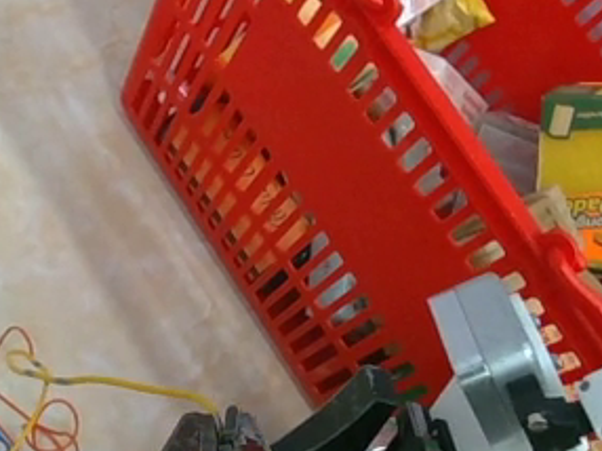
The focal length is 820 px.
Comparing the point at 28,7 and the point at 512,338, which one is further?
the point at 28,7

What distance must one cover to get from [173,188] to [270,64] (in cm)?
15.1

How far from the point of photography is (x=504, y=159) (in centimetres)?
66.3

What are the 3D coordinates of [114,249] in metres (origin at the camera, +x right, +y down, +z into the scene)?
(-0.125, 0.016, 0.546)

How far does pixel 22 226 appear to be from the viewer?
51.4cm

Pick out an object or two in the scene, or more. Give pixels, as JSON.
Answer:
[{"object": "yellow wire", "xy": [131, 386]}]

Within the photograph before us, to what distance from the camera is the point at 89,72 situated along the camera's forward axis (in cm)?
61.6

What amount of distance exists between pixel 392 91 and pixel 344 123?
31 mm

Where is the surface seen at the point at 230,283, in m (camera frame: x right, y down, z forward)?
(-0.051, 0.042, 0.587)

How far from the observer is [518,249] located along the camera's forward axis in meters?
0.40

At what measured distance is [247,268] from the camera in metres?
0.57

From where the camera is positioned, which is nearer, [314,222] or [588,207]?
[314,222]

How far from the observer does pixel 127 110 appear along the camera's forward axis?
60.3 cm

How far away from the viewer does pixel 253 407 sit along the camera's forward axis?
1.780 ft

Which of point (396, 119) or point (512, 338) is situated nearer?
point (512, 338)

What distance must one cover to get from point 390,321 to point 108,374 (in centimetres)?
17.4

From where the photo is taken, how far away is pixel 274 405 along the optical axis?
21.81 inches

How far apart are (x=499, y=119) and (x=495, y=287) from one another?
42.9 centimetres
